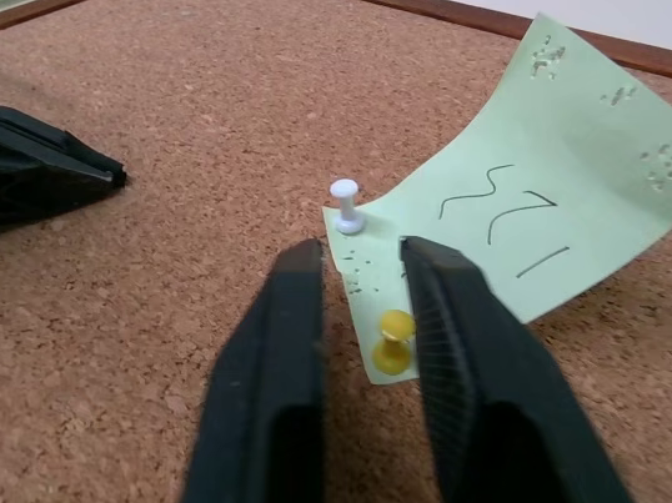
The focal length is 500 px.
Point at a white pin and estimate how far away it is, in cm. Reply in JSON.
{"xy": [349, 222], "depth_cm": 12.4}
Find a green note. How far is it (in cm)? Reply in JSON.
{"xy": [576, 166], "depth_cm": 10.7}
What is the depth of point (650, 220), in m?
0.093
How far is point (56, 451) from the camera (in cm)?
8.9
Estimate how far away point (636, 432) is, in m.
0.084
